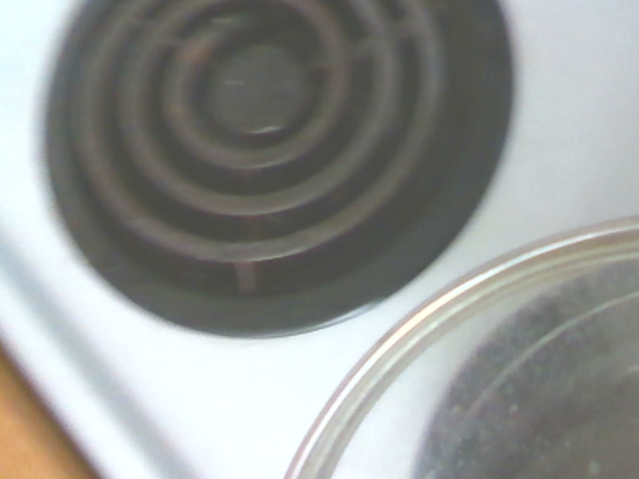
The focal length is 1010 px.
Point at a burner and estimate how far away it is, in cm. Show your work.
Pixel: (282, 95)
Endpoints: (52, 104), (510, 104)
Size in pixels = 510 − 52 = 458 px
Real size ≈ 17.6 cm
Depth = focal length × real size / size in pixels = 1010 × 17.6 / 458 = 38.8 cm
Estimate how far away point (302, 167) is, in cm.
37.2
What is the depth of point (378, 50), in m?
0.377
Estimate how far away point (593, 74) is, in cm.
37.6
